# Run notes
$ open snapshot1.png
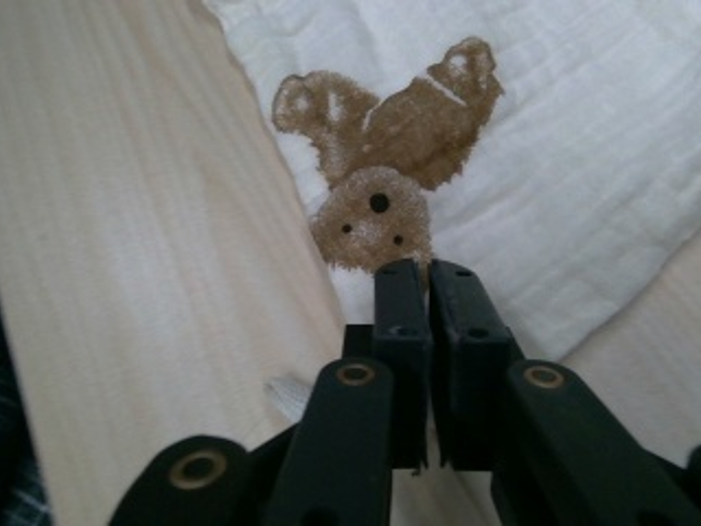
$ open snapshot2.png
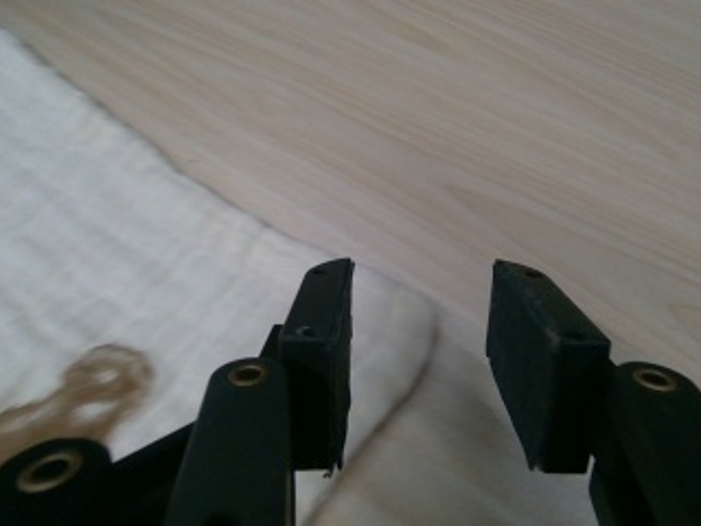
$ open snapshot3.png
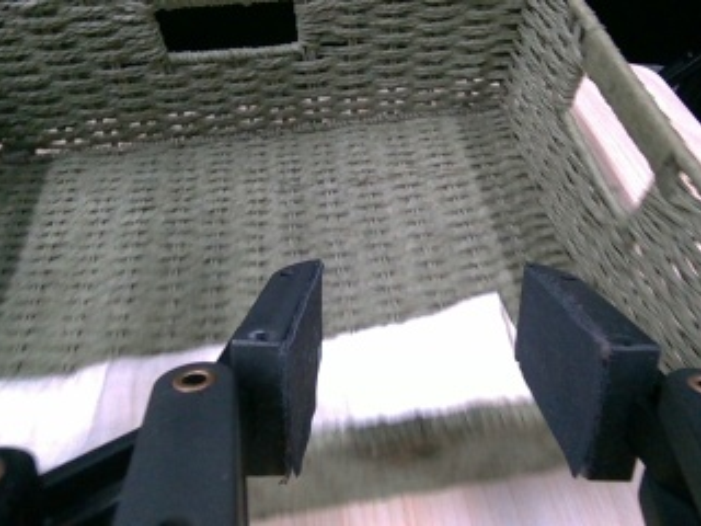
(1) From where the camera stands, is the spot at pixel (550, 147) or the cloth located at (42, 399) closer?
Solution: cloth located at (42, 399)
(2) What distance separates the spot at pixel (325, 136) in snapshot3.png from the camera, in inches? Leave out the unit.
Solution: 14.1
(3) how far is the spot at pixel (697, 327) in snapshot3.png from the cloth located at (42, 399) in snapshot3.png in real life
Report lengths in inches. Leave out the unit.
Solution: 11.9
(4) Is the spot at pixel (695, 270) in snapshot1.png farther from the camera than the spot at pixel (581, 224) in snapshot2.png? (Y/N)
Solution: N
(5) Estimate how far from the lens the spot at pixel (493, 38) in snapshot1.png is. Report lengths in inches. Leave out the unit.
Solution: 5.5
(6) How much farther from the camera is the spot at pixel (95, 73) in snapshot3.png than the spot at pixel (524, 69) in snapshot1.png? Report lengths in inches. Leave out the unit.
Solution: 6.7
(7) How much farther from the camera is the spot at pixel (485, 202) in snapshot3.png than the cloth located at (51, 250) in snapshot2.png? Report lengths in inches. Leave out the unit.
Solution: 6.2
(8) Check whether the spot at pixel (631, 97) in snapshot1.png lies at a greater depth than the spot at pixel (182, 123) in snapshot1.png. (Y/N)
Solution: N
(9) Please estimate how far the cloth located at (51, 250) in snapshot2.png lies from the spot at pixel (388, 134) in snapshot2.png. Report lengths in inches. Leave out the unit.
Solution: 4.7
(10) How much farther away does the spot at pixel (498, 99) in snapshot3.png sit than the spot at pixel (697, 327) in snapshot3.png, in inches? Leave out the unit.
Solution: 6.8
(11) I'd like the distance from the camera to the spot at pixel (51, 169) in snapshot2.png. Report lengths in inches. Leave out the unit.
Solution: 6.9
